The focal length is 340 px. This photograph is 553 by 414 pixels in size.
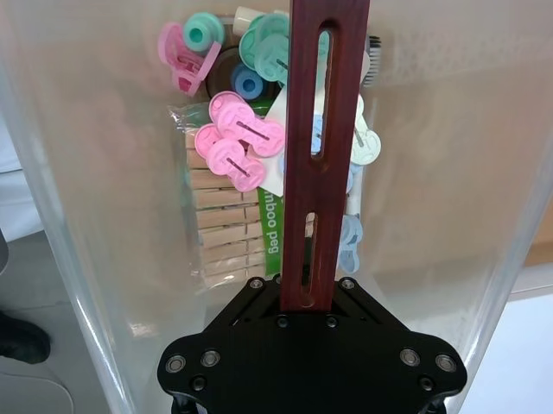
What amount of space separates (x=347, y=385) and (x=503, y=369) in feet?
1.306

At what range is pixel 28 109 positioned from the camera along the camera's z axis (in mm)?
243

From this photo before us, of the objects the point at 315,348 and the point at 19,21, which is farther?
the point at 19,21

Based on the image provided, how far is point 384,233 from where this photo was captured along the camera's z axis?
1.082ft

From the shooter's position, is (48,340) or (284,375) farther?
(48,340)

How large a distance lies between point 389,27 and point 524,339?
1.179 feet

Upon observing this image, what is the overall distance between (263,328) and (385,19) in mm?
235

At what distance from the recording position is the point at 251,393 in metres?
0.099

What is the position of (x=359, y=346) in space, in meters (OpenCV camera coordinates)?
(0.029, 0.047, 0.114)

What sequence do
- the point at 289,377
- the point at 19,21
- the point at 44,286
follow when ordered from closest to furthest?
the point at 289,377, the point at 19,21, the point at 44,286

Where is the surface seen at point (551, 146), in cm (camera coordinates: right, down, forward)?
(25.3, -5.6, 30.7)

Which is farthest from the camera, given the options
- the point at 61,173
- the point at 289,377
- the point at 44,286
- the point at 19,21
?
the point at 44,286

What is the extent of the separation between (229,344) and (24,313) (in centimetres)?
113.5

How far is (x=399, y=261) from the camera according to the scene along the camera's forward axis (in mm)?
347

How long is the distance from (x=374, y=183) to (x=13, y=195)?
16.94 inches

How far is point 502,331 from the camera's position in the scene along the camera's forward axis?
0.360 m

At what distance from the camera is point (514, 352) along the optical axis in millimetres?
377

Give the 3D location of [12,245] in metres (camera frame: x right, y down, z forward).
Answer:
(-0.682, 0.099, 0.872)

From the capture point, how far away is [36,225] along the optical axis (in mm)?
584

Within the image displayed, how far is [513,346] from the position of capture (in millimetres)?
373

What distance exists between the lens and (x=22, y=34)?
0.719 ft

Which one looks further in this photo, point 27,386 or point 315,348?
point 27,386

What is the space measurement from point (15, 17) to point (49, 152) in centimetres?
9.0
